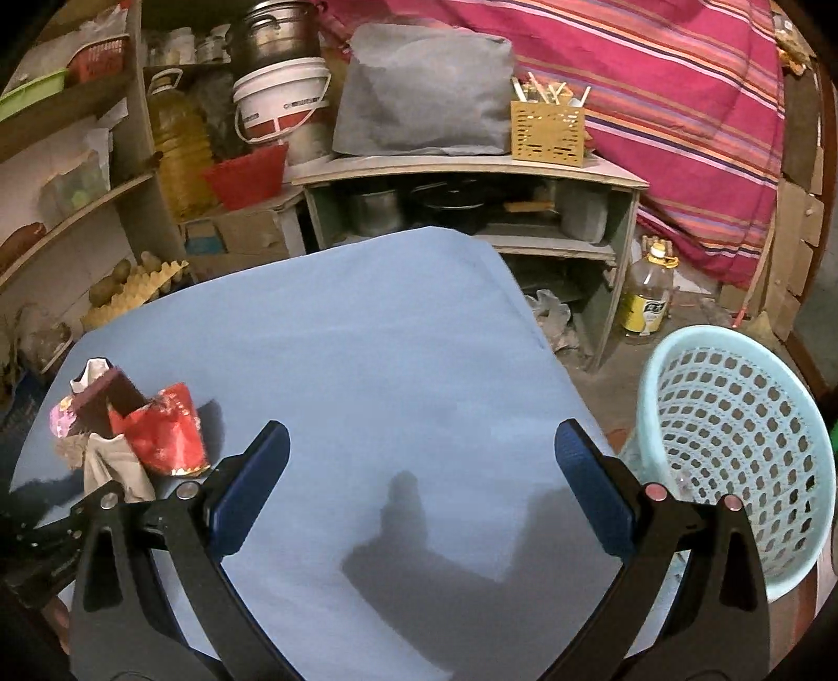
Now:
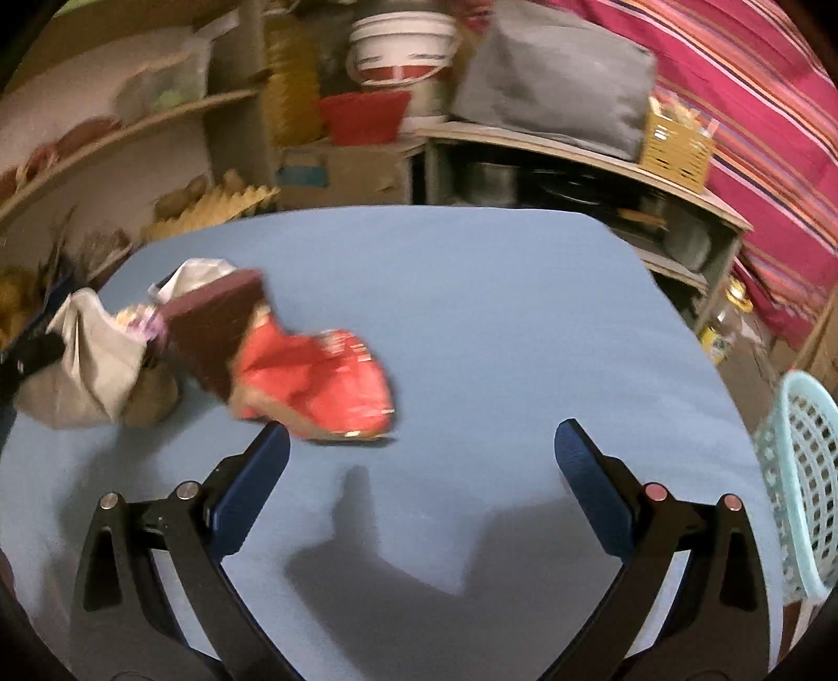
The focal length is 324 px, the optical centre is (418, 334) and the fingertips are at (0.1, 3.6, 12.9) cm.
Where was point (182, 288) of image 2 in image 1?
[90, 380]
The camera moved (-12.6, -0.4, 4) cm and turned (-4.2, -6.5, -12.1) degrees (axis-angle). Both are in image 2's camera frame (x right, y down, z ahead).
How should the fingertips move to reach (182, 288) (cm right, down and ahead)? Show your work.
Match in image 1: (90, 380)
Lens distortion: too large to triangulate
Depth by eye ≈ 16.2 cm
Right of the camera ≈ -14.8 cm
Down from the camera ≈ -2.9 cm
Offset = (right, down, depth) - fingertips = (-14.8, -2.9, 16.2) - (0.1, 3.6, 12.9) = (-14.9, -6.5, 3.3) cm
Between the fingers? no
